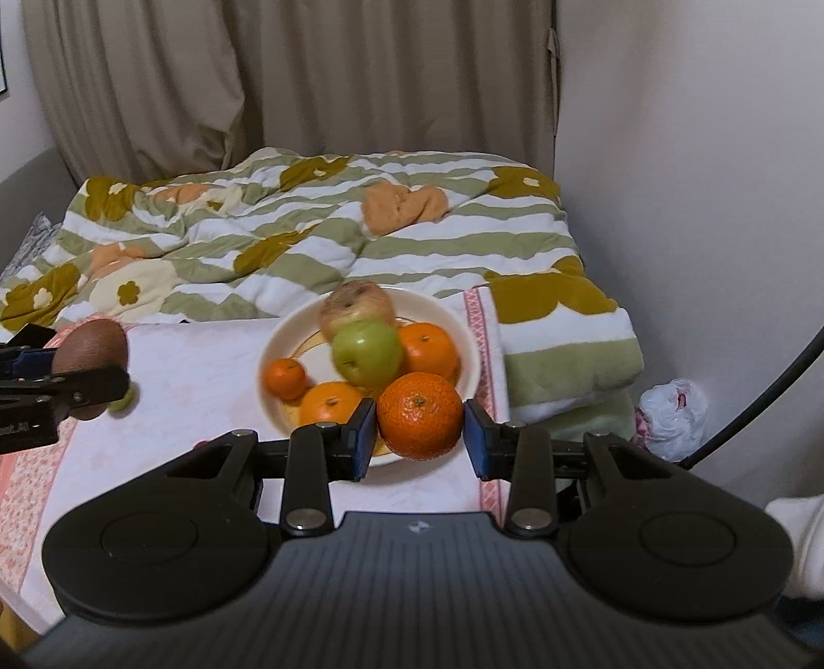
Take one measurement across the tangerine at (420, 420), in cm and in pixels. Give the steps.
Real size ≈ 3.1 cm
Edges: (420, 372), (420, 459)
Size in the image = 459 - 372 = 87 px
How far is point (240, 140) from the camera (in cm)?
123.1
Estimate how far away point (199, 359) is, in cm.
37.4
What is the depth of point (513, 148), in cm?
135.4
